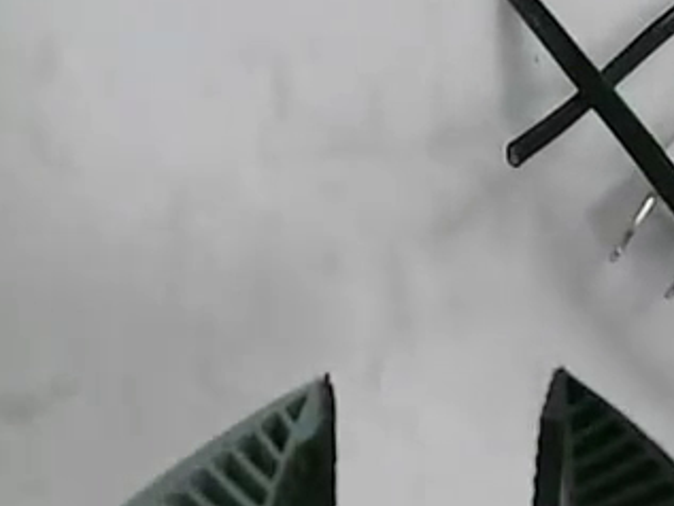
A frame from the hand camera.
* **the point at 411,347 depth:** 18 cm.
* **Euclidean distance the point at 602,181 to the point at 130,188:** 9 cm.
* **camera range to the point at 179,400:** 18 cm.
* **the point at 71,460 z distance from camera:** 19 cm.
* **the point at 130,188 distance from viewpoint:** 19 cm.
* **the point at 162,409 camera range:** 18 cm.
* **distance from camera to the point at 179,11:** 19 cm.
